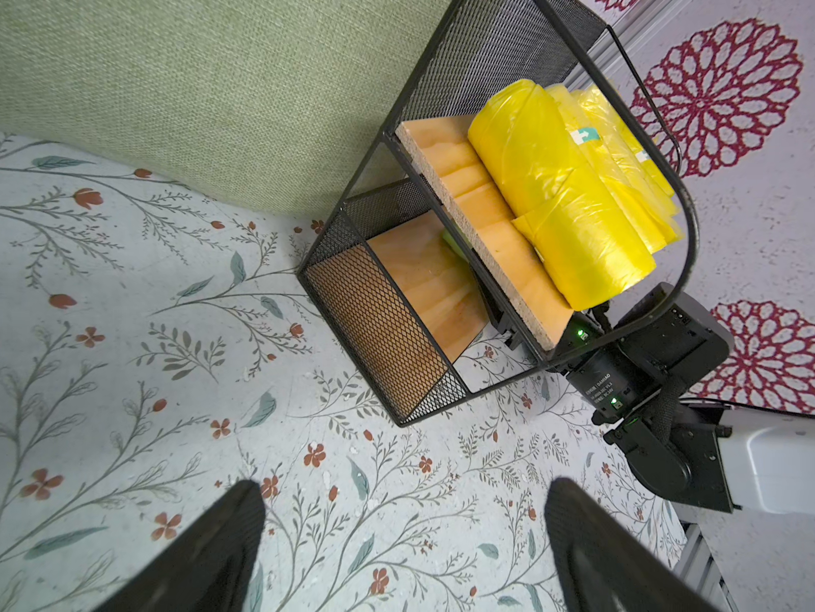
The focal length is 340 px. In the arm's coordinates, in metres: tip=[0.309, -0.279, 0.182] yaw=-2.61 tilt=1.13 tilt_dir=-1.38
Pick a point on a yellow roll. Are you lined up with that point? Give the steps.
Yellow roll: pixel (574, 224)
Spot straight below the gripper: (253, 514)
Offset right in the picture ≈ 0.096 m
Offset up in the picture ≈ 0.132 m
Picture right, in the arm's axes = (cos(yaw), sin(yaw)) = (cos(-2.61), sin(-2.61)) = (-0.862, -0.507)
Picture up, in the arm's axes = (-sin(yaw), cos(yaw)) = (0.507, -0.862)
Move = offset right × picture right + offset up × picture up = 0.096 × (-0.862, -0.507) + 0.132 × (0.507, -0.862) = (-0.016, -0.162) m
Goal = tip + move = (0.309, -0.279) + (-0.016, -0.162) = (0.293, -0.441) m
Length of the move = √((-0.016)² + (-0.162)²) = 0.163 m
Lined up (within 0.02 m)? 0.163 ≥ 0.02, so no
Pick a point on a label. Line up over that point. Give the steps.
Label: pixel (588, 136)
Spot straight below the gripper: (253, 514)
Offset right in the picture ≈ 0.122 m
Offset up in the picture ≈ 0.212 m
Picture right, in the arm's axes = (cos(yaw), sin(yaw)) = (cos(-2.61), sin(-2.61)) = (-0.862, -0.507)
Picture up, in the arm's axes = (-sin(yaw), cos(yaw)) = (0.507, -0.862)
Move = offset right × picture right + offset up × picture up = 0.122 × (-0.862, -0.507) + 0.212 × (0.507, -0.862) = (0.002, -0.245) m
Goal = tip + move = (0.309, -0.279) + (0.002, -0.245) = (0.311, -0.524) m
Length of the move = √(0.002² + (-0.245)²) = 0.245 m
Lined up before moving (within 0.02 m)? 0.245 ≥ 0.02, so no
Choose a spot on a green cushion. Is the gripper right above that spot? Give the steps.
Green cushion: pixel (241, 96)
Spot straight below the gripper: (253, 514)
Offset right in the picture ≈ -0.080 m
Offset up in the picture ≈ 0.188 m
Picture right, in the arm's axes = (cos(yaw), sin(yaw)) = (cos(-2.61), sin(-2.61)) = (-0.862, -0.507)
Picture up, in the arm's axes = (-sin(yaw), cos(yaw)) = (0.507, -0.862)
Move = offset right × picture right + offset up × picture up = -0.080 × (-0.862, -0.507) + 0.188 × (0.507, -0.862) = (0.164, -0.121) m
Goal = tip + move = (0.309, -0.279) + (0.164, -0.121) = (0.473, -0.400) m
Length of the move = √(0.164² + (-0.121)²) = 0.204 m
Lined up (within 0.02 m)? 0.204 ≥ 0.02, so no
